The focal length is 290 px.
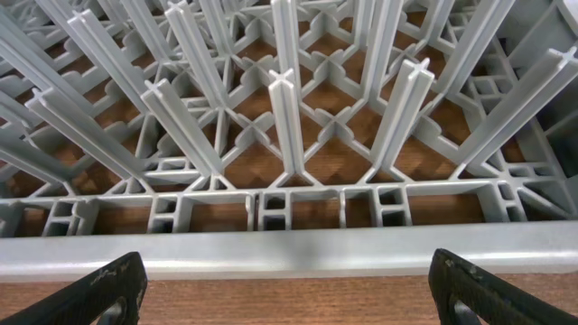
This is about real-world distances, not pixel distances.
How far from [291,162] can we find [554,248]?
0.439 feet

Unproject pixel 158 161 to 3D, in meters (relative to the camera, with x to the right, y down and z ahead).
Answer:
(-0.086, -0.001, 0.193)

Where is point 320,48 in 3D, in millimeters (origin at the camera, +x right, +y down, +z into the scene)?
(25, -96, 243)

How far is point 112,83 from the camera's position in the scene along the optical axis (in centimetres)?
22.4

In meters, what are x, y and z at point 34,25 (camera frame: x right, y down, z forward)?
(-0.250, -0.135, 0.285)

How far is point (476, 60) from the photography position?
0.169 m

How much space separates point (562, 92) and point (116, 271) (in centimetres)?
23.7

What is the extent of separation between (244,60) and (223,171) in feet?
0.290

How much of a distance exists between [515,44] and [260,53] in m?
0.193

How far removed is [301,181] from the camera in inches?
7.46

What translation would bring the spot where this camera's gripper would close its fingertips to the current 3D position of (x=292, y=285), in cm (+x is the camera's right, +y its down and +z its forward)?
(0.2, 3.6, 7.1)

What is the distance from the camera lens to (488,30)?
0.152 meters

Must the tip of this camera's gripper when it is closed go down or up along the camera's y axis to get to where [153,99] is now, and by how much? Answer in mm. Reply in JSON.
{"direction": "up", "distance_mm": 60}

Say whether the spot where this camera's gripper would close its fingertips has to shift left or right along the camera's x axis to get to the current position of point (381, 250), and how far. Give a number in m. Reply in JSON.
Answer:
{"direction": "right", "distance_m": 0.046}

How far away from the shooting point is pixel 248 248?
14.8 centimetres

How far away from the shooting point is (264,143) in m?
0.194

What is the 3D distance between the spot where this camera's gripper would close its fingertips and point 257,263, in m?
0.055

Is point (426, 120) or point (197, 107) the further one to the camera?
point (197, 107)

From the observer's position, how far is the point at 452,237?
14.1 cm

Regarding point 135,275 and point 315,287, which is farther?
point 315,287

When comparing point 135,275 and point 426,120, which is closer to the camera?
point 135,275

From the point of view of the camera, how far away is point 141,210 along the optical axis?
0.192m

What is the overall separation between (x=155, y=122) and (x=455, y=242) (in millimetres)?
204

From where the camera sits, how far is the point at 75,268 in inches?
6.03

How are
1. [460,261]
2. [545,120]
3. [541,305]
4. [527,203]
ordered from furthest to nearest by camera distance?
[545,120] → [527,203] → [460,261] → [541,305]

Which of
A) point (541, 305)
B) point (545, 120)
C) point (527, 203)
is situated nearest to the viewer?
point (541, 305)

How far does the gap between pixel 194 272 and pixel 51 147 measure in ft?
0.529
